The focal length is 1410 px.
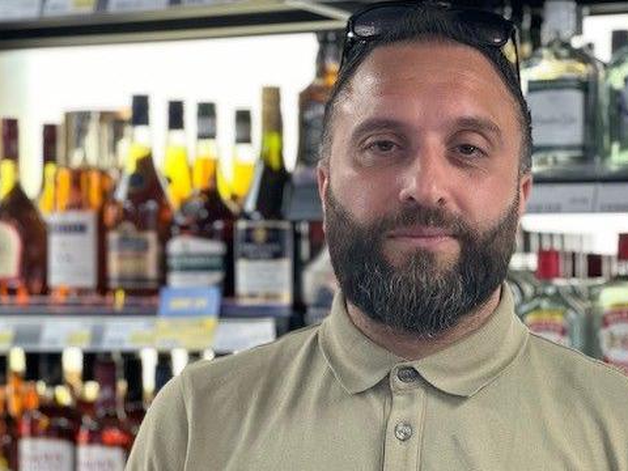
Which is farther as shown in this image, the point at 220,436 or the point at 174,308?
the point at 174,308

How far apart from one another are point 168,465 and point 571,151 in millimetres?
1214

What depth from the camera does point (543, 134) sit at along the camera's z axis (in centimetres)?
241

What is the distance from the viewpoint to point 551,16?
240 cm

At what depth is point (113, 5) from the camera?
2757 mm

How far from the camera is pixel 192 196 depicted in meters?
2.96

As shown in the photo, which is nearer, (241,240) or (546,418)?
(546,418)

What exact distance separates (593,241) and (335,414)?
1.68 m

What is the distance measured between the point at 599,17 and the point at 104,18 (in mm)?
1067

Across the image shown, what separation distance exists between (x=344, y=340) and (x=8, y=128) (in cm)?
177

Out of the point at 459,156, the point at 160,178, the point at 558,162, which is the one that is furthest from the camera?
the point at 160,178

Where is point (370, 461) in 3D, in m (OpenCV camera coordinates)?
(0.05, 0.21, 1.31)

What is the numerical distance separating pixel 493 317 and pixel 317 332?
19cm

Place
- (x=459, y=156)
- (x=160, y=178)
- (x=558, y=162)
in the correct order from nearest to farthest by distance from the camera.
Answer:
(x=459, y=156)
(x=558, y=162)
(x=160, y=178)

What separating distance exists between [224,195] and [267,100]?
0.47 metres

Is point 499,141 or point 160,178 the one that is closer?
point 499,141

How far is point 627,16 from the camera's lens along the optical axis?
2.86 m

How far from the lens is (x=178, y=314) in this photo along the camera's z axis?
2617 millimetres

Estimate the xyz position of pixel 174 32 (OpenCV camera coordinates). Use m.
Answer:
(-0.32, -0.47, 3.24)

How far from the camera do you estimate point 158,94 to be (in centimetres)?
334

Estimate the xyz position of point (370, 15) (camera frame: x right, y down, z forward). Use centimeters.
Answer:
(6, -22, 143)

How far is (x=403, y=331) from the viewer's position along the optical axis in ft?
4.45

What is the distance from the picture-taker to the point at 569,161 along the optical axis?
2407mm
